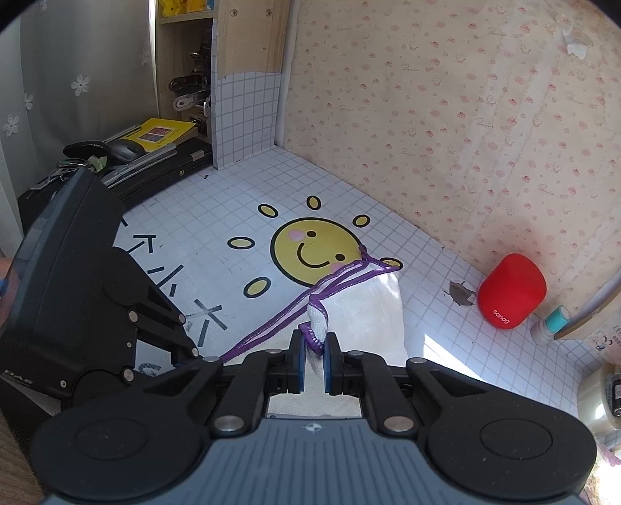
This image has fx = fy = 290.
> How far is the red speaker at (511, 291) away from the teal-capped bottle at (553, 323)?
approximately 10.1 cm
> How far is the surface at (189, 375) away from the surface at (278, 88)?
approximately 48.7 cm
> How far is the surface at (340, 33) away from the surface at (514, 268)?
approximately 38.3 cm
